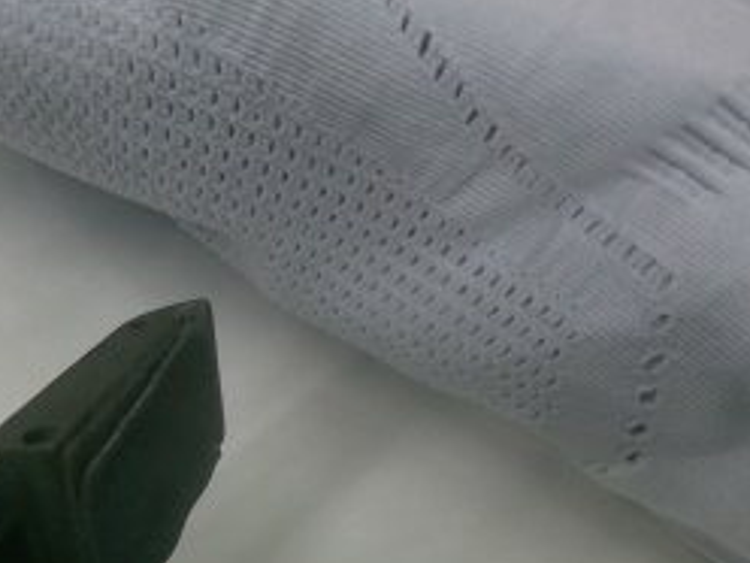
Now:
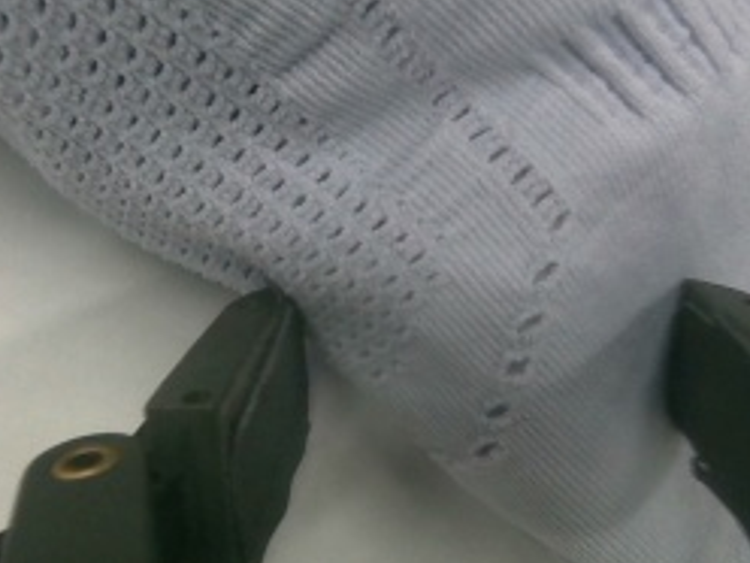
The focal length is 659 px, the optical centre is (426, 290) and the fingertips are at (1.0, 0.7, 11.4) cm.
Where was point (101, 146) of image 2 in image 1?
[315, 261]
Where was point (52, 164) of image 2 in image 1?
[274, 277]
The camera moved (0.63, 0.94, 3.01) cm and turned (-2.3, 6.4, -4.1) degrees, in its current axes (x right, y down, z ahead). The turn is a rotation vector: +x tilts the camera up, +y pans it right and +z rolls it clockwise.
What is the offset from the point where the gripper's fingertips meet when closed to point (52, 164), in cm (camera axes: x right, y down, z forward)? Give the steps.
Match in image 1: (274, 277)
Lens distortion: small
Corrected for the turn = (274, 277) rotated by (2.3, -6.4, 4.1) degrees = (196, 236)
Disparity in x = 196 − 52 = 144 px
Pixels from centre = 196 − 426 = -230 px
Depth = (focal length × move right − pixels from centre × move ahead) / disparity = (659 × 0.63 − (-230) × 3.01) / 144 = (415.17 − (-692.3)) / 144 = 1107.47 / 144 = 7.7 cm
Right of the camera = (x − centre x) × depth / focal length = (52 − 426) × 7.7 / 659 = -4.4 cm
Down from the camera = (y − centre y) × depth / focal length = (164 − 290) × 7.7 / 659 = -1.5 cm
Offset = (right, down, depth) − fingertips = (-4.4, -1.5, 7.7) − (1.0, 0.7, 11.4) = (-5.4, -2.2, -3.7) cm
Between the fingers? no
